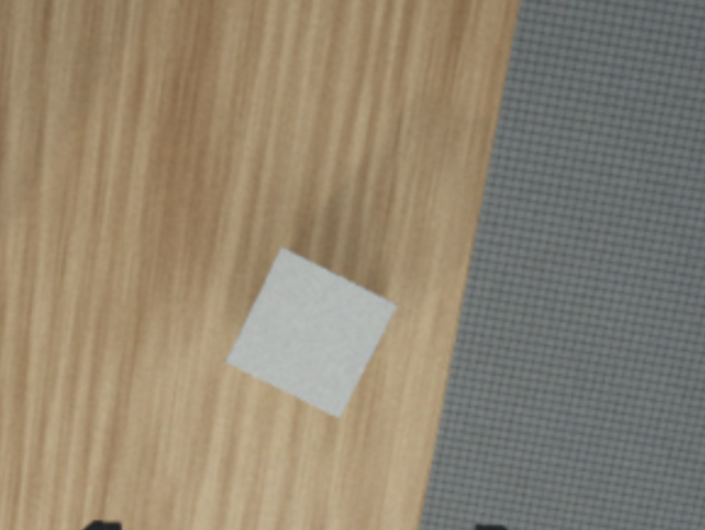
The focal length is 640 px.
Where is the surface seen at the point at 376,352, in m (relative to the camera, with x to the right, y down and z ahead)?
(0.012, 0.044, 0.316)

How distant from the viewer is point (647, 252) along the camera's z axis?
3.770 feet

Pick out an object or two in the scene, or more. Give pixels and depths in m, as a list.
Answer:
- block [311,333]: 0.261 m

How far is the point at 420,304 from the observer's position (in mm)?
317

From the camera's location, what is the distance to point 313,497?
31.4 centimetres

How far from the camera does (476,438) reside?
1.13 meters

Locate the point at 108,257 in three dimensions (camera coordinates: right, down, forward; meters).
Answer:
(-0.119, -0.003, 0.309)

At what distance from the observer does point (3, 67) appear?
1.006 feet

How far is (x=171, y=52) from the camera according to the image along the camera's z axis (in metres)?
0.31

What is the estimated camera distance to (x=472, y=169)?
31.9 centimetres

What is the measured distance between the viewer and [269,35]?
31.4 cm
